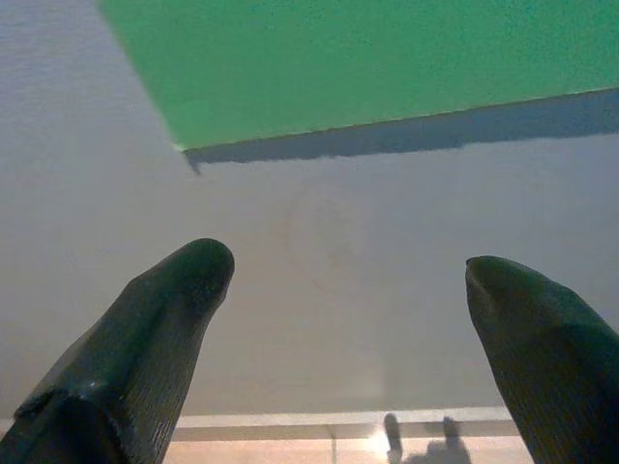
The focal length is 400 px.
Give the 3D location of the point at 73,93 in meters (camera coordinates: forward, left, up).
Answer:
(0.197, 0.121, 0.070)

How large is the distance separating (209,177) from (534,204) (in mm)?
208

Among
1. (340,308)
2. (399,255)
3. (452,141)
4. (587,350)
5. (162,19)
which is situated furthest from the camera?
(340,308)

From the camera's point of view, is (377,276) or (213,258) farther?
(377,276)

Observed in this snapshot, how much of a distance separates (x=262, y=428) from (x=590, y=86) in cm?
70.1

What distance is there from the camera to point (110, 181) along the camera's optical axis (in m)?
0.241

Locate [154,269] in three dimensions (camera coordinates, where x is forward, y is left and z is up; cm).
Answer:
(8.1, 3.3, -0.8)

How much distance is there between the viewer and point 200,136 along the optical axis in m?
0.210

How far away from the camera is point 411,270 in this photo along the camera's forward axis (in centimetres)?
31.6

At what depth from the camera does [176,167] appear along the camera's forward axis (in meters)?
0.232

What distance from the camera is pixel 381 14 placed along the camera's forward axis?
16.2 cm

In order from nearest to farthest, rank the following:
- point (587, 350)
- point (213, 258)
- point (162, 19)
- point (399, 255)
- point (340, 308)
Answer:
1. point (587, 350)
2. point (213, 258)
3. point (162, 19)
4. point (399, 255)
5. point (340, 308)

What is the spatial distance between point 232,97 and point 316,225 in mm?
112

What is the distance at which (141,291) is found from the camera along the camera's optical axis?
7.2 centimetres

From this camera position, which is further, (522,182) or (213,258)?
(522,182)

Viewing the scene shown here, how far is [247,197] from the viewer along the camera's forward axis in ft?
0.828

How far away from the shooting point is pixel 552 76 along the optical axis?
0.598 ft

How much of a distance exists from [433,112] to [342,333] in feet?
0.889

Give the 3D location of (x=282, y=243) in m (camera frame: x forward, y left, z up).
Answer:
(0.290, 0.023, -0.009)

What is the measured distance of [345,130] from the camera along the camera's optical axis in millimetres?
209

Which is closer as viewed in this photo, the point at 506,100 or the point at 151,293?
the point at 151,293

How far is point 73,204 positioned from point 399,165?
21.1 cm

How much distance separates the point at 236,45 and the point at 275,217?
12.0 centimetres
